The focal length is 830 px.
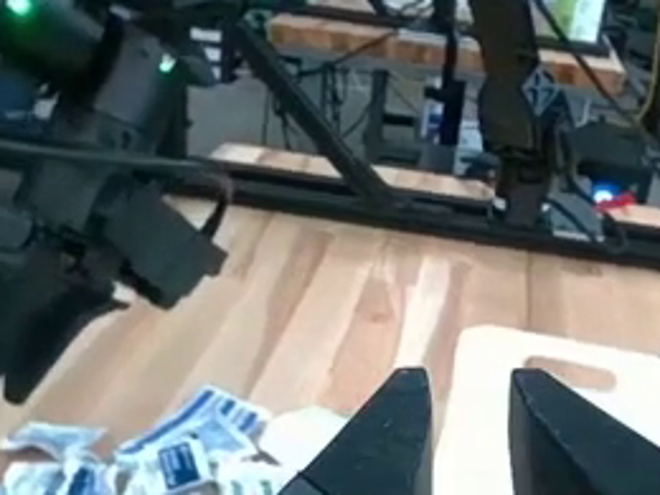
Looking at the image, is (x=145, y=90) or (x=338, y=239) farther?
(x=338, y=239)

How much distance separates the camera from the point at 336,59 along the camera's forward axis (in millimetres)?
1933

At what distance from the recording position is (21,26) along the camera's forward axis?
384mm

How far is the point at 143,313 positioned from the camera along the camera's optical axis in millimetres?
657

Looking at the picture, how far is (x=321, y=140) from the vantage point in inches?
32.79

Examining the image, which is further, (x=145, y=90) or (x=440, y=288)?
(x=440, y=288)

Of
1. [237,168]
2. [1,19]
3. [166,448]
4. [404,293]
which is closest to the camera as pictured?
[1,19]

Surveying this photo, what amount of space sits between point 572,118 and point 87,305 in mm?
555

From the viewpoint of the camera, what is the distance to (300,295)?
0.701 metres

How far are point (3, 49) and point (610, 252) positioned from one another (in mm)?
597

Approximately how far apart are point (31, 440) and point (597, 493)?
1.595 feet

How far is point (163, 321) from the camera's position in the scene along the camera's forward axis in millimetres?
647

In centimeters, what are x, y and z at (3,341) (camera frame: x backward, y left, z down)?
(-40.3, 15.3, 4.5)

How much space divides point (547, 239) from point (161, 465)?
1.523 ft

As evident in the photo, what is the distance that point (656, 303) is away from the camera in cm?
72.3

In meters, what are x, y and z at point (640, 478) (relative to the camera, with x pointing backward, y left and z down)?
(-0.072, -0.028, 0.021)

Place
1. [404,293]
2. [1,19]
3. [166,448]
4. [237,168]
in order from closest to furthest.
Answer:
1. [1,19]
2. [166,448]
3. [404,293]
4. [237,168]

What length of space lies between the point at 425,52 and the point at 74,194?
1.546 m

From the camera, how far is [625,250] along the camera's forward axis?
79.2cm

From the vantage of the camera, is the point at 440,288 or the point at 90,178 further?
the point at 440,288

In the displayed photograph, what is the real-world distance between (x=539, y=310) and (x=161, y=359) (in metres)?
0.320

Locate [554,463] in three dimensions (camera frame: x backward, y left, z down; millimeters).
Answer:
(-85, -24, 23)

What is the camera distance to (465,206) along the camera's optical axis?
86.4 centimetres
